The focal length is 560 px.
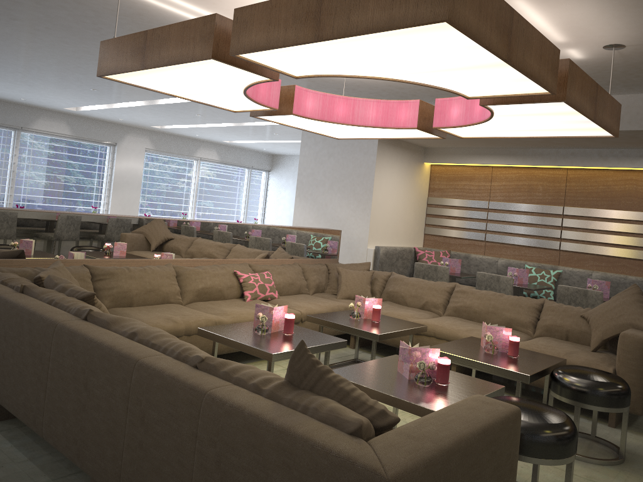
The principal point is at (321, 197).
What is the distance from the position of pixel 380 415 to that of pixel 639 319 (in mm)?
2888

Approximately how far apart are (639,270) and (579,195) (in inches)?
39.6

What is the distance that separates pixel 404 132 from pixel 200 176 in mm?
8835

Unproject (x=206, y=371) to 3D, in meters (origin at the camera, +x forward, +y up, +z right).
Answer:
(1.86, -0.59, -0.38)

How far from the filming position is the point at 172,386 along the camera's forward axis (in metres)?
1.78

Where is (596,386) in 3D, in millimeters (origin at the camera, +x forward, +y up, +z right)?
(3004, -1023, 1490)

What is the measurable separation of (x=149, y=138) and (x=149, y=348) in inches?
396

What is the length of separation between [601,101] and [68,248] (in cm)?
362

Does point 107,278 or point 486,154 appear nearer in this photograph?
point 107,278

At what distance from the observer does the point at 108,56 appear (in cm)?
340

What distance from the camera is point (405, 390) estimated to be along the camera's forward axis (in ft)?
8.48

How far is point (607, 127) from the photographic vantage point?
3506 millimetres

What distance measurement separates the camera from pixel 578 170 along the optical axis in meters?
6.33

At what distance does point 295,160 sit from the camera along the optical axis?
13728 mm

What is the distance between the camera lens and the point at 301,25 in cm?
235

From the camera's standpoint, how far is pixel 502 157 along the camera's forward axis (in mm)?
6732

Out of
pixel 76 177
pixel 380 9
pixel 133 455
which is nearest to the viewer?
pixel 133 455

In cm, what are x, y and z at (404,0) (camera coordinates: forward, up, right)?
(202, 72, 30)

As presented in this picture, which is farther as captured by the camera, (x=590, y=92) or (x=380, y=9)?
(x=590, y=92)

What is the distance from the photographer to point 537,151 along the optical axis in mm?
6463

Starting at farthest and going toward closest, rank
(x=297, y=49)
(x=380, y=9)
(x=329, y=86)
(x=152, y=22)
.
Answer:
(x=329, y=86) > (x=152, y=22) > (x=297, y=49) > (x=380, y=9)

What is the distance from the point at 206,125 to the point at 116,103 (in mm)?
1714
